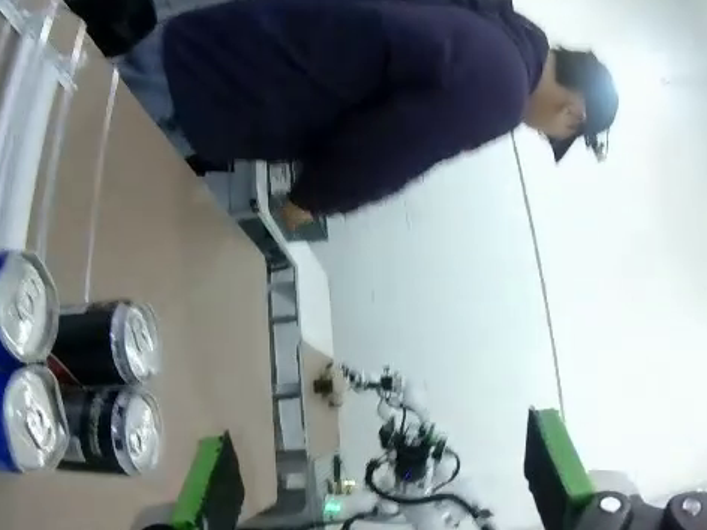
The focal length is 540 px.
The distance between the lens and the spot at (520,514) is 413.5 centimeters.
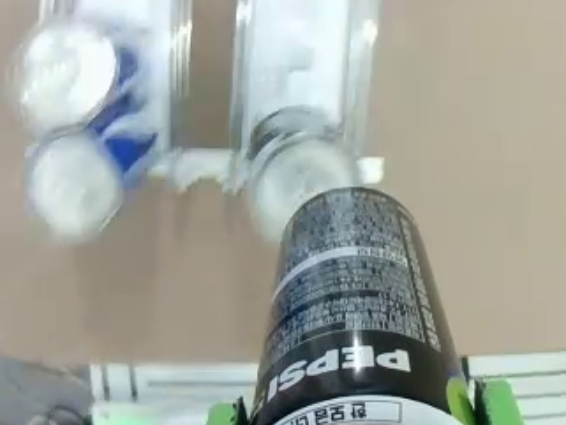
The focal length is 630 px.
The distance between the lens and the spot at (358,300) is 15.8 centimeters.
